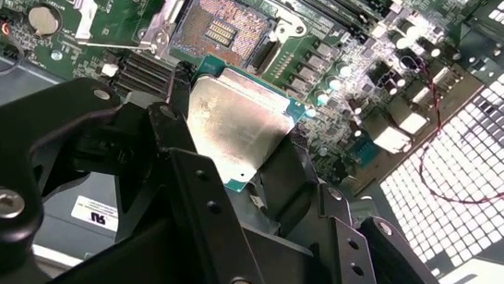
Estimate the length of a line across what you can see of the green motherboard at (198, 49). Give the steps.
Real size ≈ 31.2 cm
Endpoints: (26, 49), (456, 49)
Size in the image = 456 − 26 = 430 px
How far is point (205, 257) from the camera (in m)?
0.07
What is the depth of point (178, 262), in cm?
7.3
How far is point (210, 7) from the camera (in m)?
0.25
